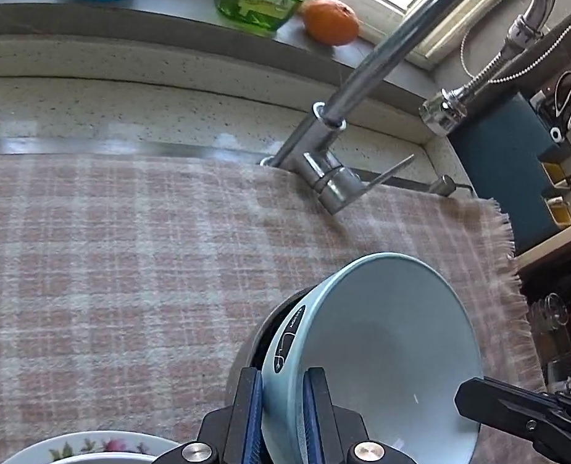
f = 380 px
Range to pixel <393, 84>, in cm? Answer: roughly 51.3cm
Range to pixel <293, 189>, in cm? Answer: roughly 36.9cm
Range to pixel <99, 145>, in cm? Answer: roughly 31.5cm
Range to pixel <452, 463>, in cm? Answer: roughly 13.4cm
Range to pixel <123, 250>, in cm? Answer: roughly 24.9cm
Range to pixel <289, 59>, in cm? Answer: roughly 43.4cm
